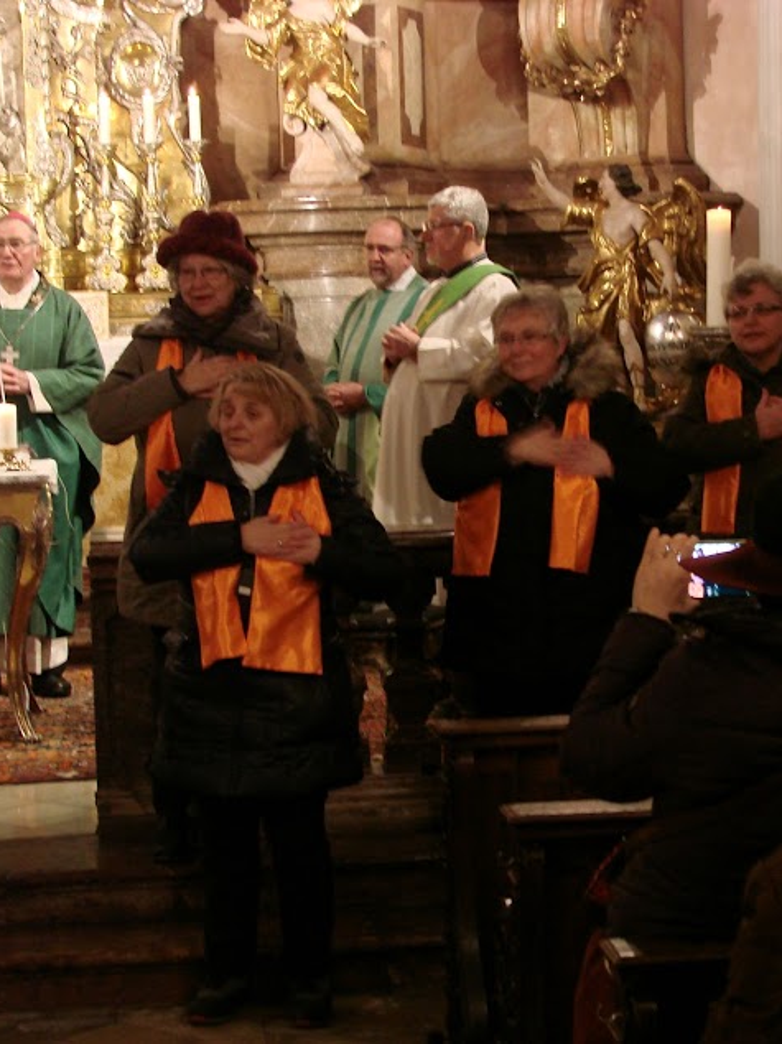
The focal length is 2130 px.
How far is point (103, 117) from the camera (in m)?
9.930
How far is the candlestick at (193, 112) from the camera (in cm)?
984.4
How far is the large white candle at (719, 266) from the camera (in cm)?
614.5
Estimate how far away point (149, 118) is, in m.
9.891
